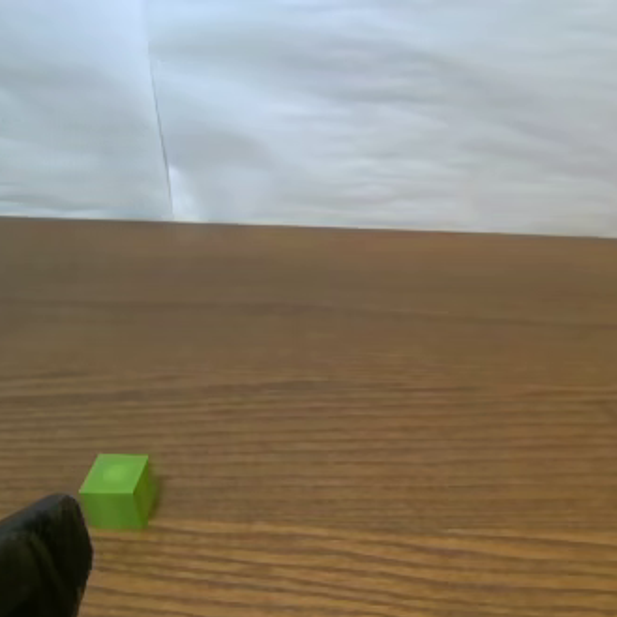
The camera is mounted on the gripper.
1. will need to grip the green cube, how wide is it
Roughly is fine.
~4 centimetres
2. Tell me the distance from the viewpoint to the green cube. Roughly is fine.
~30 centimetres
